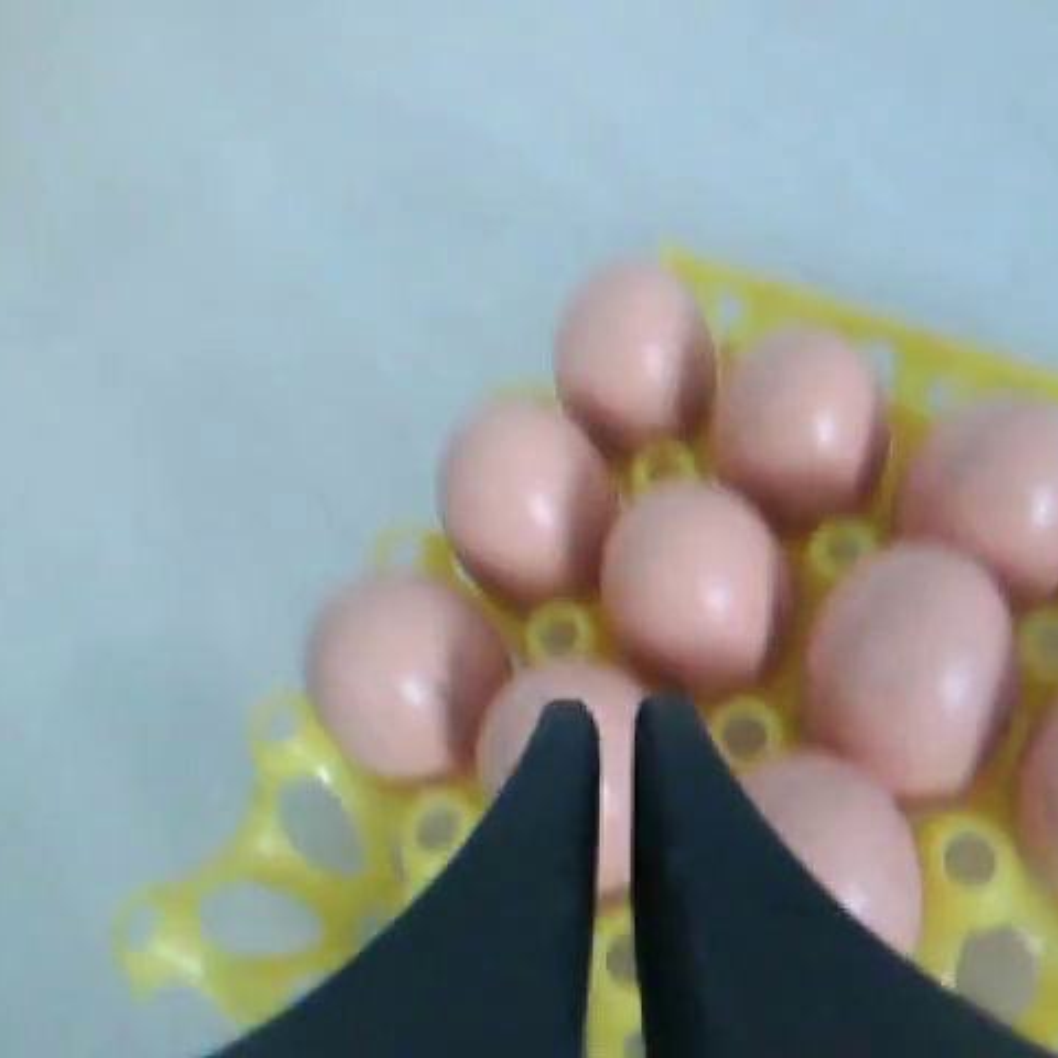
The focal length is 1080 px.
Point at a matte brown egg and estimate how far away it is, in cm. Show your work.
Position in the image: (527, 505)
Opposite edges: (497, 596), (551, 406)
Apparent size = sqrt((551 - 497)**2 + (596 - 406)**2) = 198 px
True size ~ 4.7 cm
Distance = focal length * true size / apparent size = 1080 * 4.7 / 198 = 25.6 cm
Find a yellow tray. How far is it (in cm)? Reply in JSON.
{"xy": [984, 898], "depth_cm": 21.0}
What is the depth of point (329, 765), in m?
0.251
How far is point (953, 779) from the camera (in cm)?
21.6
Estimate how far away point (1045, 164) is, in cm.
36.4
